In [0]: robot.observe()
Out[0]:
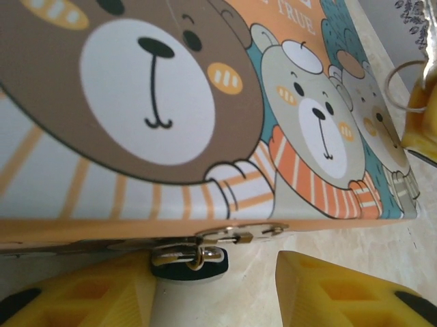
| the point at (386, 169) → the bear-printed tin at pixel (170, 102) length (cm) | 8.2 |
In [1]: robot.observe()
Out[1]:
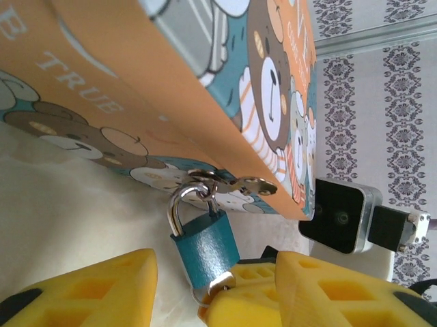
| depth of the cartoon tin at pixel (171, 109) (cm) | 5.7 |
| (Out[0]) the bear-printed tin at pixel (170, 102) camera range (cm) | 4.4 |
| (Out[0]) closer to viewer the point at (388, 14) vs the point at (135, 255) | point at (135, 255) |
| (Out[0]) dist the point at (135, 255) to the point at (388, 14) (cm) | 67.5 |
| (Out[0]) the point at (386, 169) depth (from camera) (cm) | 9.1 |
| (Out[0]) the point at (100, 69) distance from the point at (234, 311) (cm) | 11.6 |
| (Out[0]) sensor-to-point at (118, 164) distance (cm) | 3.5 |
